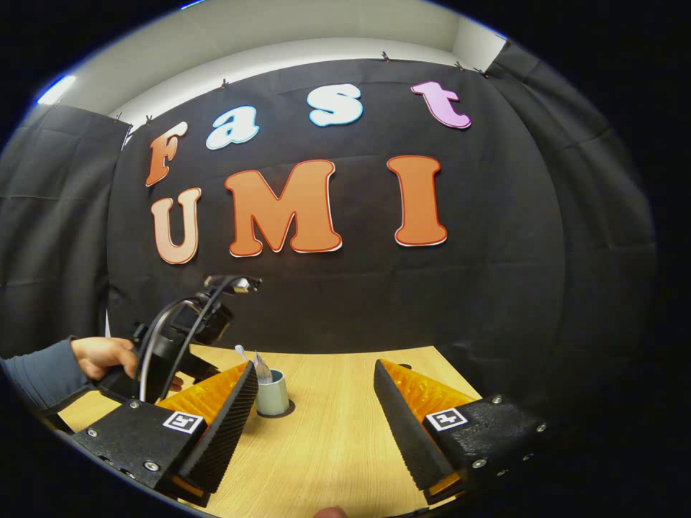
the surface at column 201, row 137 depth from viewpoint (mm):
671
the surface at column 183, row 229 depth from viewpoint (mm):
681
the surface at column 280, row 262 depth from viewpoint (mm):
669
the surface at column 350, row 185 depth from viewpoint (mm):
634
